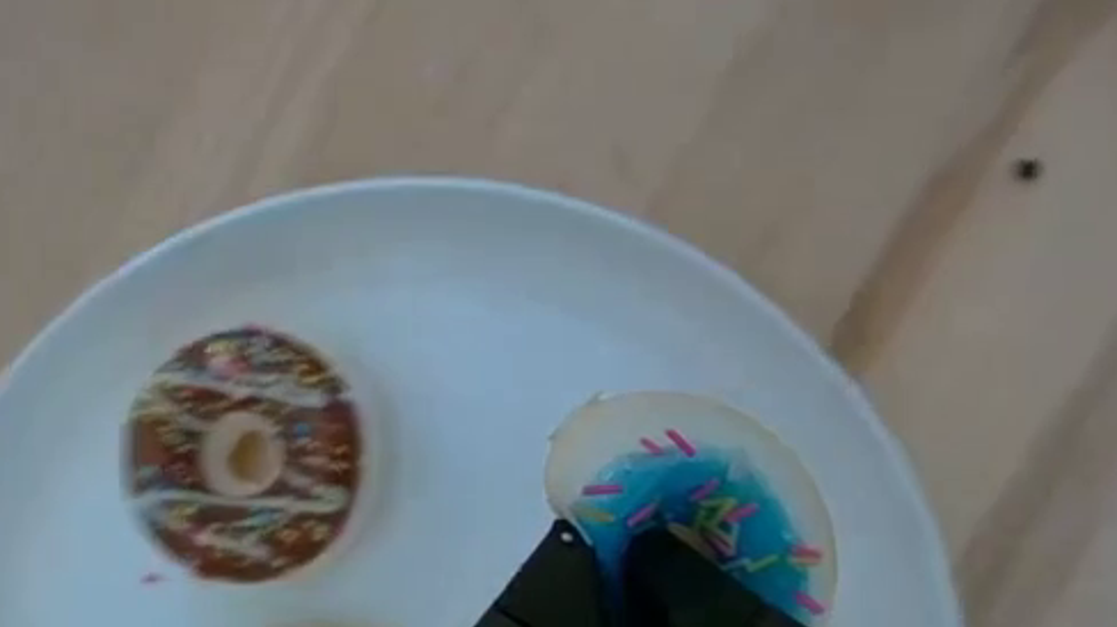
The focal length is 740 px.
The width across the small brown donut works out to 4.3 cm.
